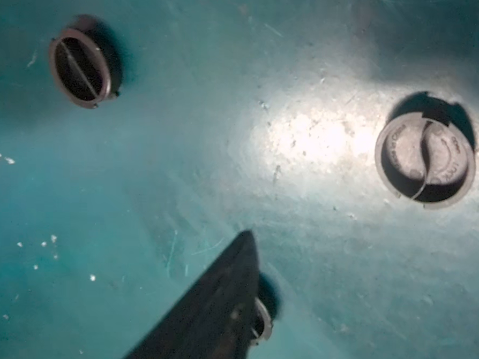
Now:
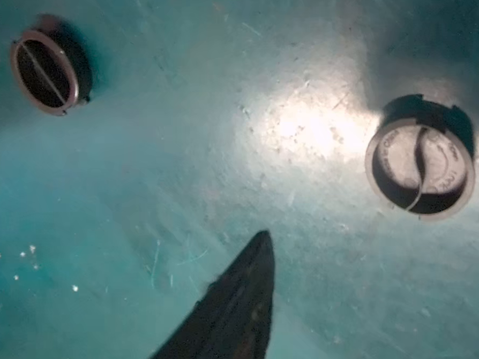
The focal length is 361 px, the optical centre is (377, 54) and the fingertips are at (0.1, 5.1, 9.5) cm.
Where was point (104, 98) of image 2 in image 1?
[132, 93]
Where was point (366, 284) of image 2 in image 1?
[372, 273]
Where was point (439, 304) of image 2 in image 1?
[440, 292]
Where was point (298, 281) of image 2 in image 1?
[308, 270]
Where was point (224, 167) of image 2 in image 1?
[242, 159]
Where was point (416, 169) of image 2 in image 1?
[422, 161]
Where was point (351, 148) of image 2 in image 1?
[361, 141]
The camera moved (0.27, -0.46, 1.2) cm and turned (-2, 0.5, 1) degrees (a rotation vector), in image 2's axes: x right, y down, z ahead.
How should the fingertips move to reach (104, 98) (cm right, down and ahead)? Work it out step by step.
Match in image 1: (132, 93)
Lens distortion: small
With the camera's turn undone = (132, 93) rotated by (2, -0.5, -1) degrees = (129, 85)
Disparity in x = 129 − 104 = 25 px
Pixels from centre = 129 − 377 = -248 px
Depth = (focal length × move right − pixels from centre × move ahead) ÷ disparity = (361 × 0.27 − (-248) × 1.2) ÷ 25 = (97.47 − (-297.6)) ÷ 25 = 395.07 ÷ 25 = 15.8 cm
Right of the camera = (x − centre x) × depth ÷ focal length = (104 − 377) × 15.8 ÷ 361 = -11.9 cm
Down from the camera = (y − centre y) × depth ÷ focal length = (98 − 54) × 15.8 ÷ 361 = 1.9 cm
Offset = (right, down, depth) − fingertips = (-11.9, 1.9, 15.8) − (0.1, 5.1, 9.5) = (-12.0, -3.2, 6.3) cm
Is that point where the fingertips would close? no
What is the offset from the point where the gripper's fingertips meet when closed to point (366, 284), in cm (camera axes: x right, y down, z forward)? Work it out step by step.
Match in image 1: (372, 273)
Lens distortion: small
With the camera's turn undone = (372, 273) rotated by (2, -0.5, -1) degrees = (373, 256)
Disparity in y = 256 − 284 = -28 px
Pixels from centre = 256 − 54 = 202 px
Depth = (focal length × move down − pixels from centre × move ahead) ÷ disparity = (361 × (-0.46) − 202 × 1.2) ÷ (-28) = (-166.06 − 242.4) ÷ (-28) = -408.46 ÷ (-28) = 14.6 cm
Right of the camera ≈ -0.5 cm
Down from the camera ≈ 8.7 cm
Offset = (right, down, depth) − fingertips = (-0.5, 8.7, 14.6) − (0.1, 5.1, 9.5) = (-0.6, 3.6, 5.1) cm
Is that point where the fingertips would close? no
